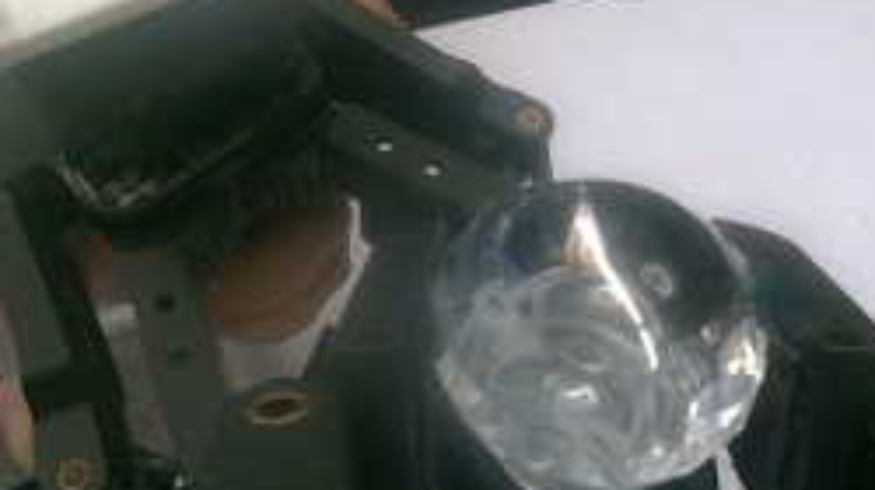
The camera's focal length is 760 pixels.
How much is the width of the faceted crystal knob at (603, 341)? Round it. -> Approx. 3cm.
